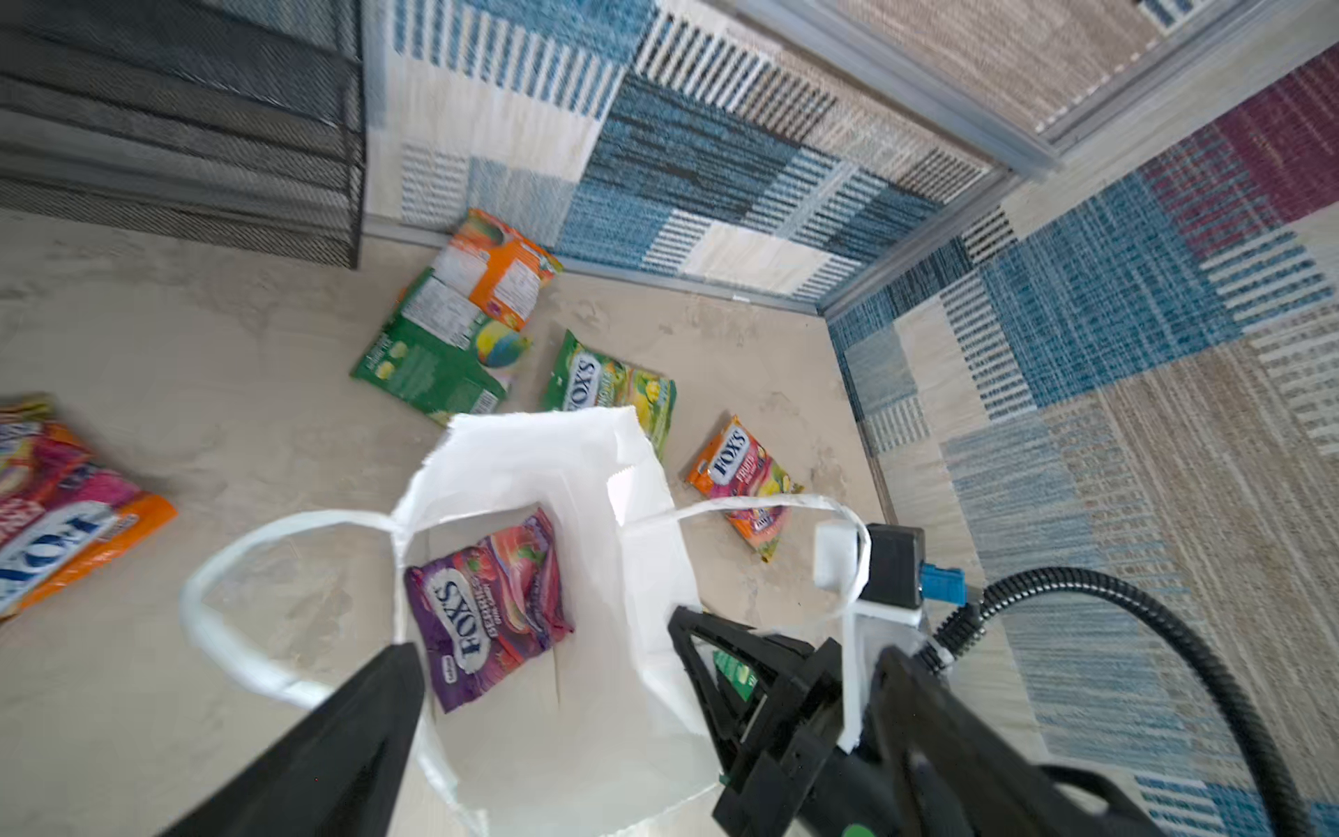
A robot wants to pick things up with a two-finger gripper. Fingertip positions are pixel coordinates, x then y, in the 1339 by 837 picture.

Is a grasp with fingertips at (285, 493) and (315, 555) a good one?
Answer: Yes

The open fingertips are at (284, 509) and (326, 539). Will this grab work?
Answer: Yes

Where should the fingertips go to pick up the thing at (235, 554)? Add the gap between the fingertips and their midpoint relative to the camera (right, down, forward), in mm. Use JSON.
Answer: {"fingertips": [[301, 501], [305, 544]], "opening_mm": 37, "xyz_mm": [-306, 100, 422]}

